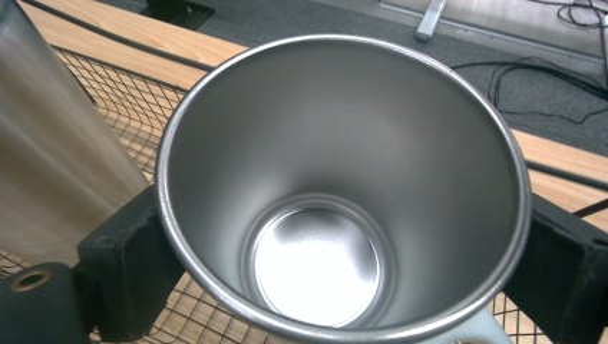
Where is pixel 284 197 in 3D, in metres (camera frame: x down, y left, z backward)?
(0.010, 0.007, -0.125)

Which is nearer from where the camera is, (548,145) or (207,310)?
(207,310)

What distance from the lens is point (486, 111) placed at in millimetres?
79

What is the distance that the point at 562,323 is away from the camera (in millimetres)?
66

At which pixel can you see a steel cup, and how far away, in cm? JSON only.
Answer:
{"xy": [337, 178], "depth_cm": 12.2}

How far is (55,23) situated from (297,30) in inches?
45.20

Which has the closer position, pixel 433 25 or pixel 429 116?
pixel 429 116

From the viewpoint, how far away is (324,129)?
10.7 centimetres

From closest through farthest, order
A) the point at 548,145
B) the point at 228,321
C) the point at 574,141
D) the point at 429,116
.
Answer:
1. the point at 429,116
2. the point at 228,321
3. the point at 548,145
4. the point at 574,141

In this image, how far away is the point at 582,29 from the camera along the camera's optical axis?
1.414m

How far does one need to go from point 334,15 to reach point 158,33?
4.152 feet

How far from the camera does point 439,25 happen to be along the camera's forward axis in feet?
4.679

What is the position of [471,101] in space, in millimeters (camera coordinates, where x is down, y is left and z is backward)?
(-19, -45, -82)

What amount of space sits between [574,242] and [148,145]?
0.296 metres

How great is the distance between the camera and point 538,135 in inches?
43.37

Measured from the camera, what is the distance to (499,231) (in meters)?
0.071

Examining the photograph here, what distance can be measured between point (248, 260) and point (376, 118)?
0.219ft

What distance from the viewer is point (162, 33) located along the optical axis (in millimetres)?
365
